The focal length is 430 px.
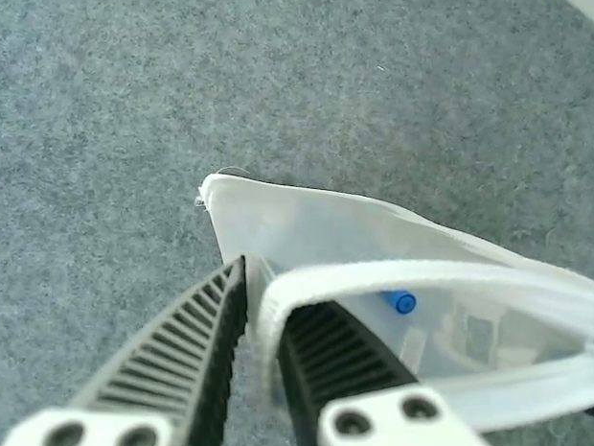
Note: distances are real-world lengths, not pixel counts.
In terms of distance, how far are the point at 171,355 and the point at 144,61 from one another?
246 millimetres

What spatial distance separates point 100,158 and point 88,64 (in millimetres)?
62

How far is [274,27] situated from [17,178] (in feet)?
0.64

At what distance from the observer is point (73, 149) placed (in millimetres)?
277

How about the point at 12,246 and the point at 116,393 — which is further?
the point at 12,246

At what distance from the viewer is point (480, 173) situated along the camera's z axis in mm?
307

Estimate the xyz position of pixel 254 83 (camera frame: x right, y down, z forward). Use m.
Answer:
(-0.029, -0.094, 0.293)

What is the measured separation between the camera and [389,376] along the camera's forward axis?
0.09m

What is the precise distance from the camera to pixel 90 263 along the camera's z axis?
0.27m

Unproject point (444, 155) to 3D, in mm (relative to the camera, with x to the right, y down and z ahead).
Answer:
(103, -47, 305)

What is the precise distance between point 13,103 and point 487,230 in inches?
12.81

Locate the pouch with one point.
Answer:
(306, 226)

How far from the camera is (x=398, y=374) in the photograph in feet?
0.28

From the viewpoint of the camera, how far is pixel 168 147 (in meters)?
0.28

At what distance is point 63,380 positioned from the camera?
26.9 cm

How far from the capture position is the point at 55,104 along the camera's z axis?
278mm

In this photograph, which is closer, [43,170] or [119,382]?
[119,382]
